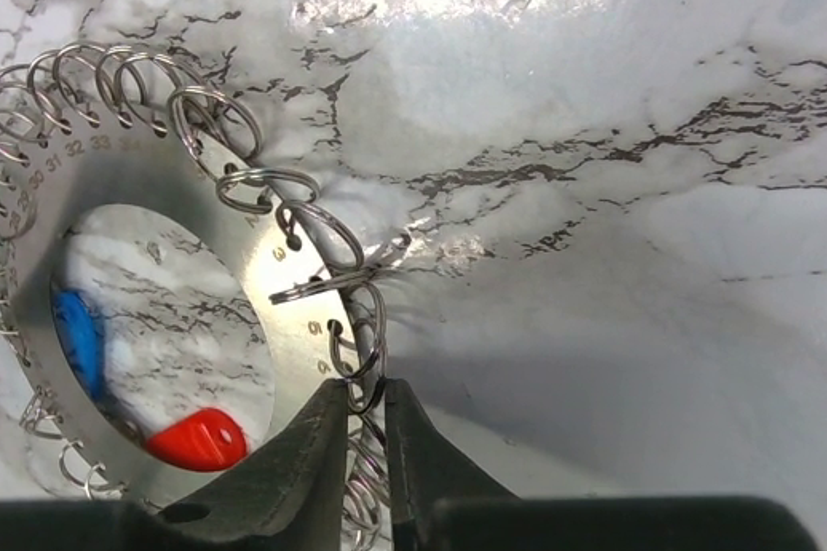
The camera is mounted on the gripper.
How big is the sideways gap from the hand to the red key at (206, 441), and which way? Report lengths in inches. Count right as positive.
-2.1
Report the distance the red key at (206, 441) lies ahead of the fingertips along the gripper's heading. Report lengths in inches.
0.6
